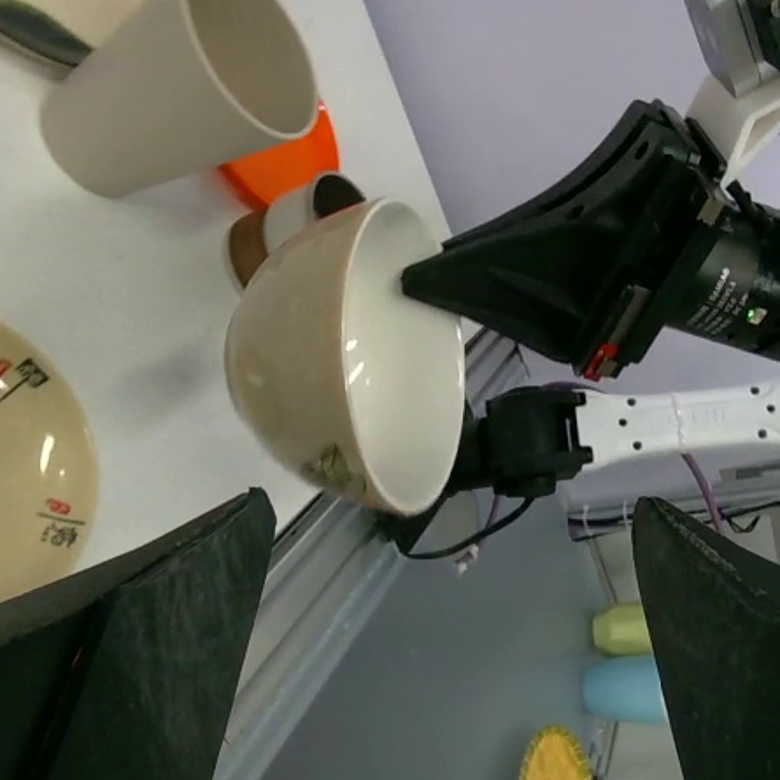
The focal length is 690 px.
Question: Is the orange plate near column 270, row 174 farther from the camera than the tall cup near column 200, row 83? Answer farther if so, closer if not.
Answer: farther

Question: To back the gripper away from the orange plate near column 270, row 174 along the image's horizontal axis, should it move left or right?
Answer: right

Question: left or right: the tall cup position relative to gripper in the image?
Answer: left

